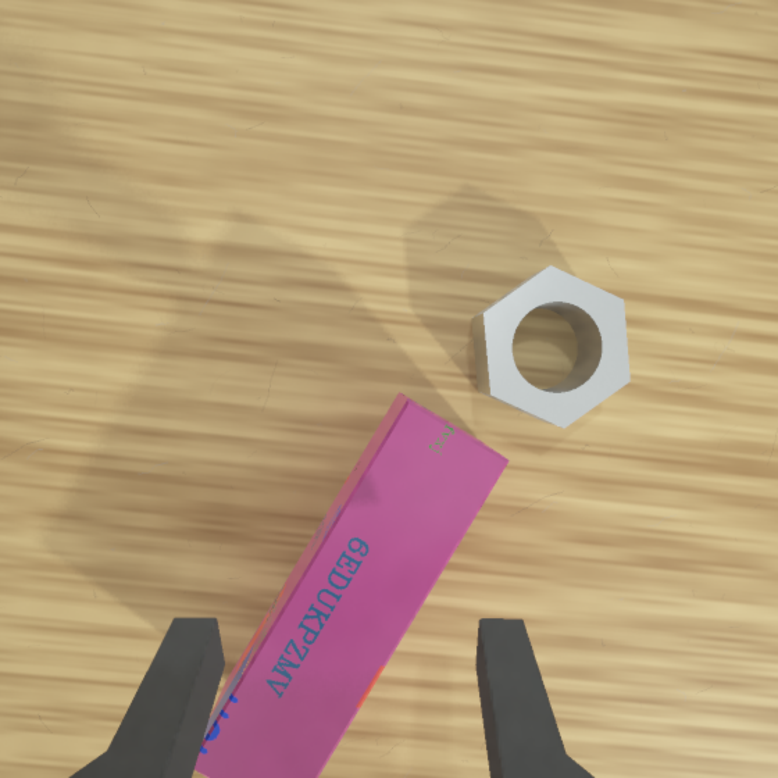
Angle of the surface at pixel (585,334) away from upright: 0 deg
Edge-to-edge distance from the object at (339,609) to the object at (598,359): 0.012 meters
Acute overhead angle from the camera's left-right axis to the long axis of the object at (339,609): 59 deg
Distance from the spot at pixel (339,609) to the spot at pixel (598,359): 0.095 meters
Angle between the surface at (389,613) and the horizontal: 0 deg
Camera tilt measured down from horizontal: 87 deg
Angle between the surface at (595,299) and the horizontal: 0 deg
